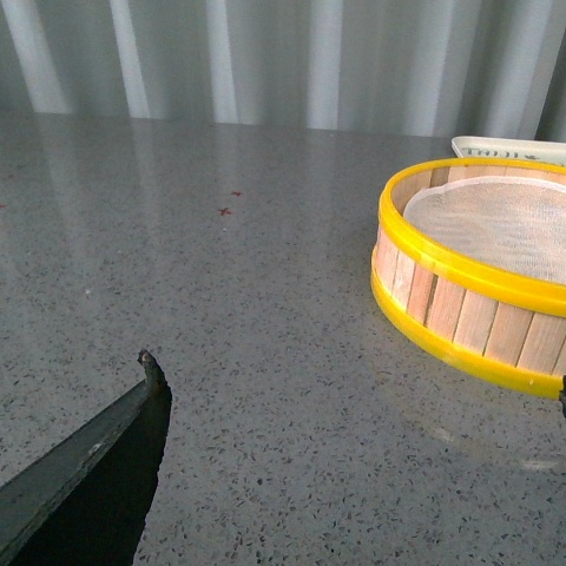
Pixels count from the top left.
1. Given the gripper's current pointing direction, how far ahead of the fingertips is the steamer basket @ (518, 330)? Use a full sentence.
The axial distance from the jaws to the steamer basket @ (518, 330) is 12 centimeters.
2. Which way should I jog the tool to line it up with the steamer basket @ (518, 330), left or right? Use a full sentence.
Compared with the jaws, the steamer basket @ (518, 330) is off to the right.
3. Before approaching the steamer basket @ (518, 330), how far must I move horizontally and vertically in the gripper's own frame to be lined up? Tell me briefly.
Go 9 centimeters to the right and 7 centimeters down.
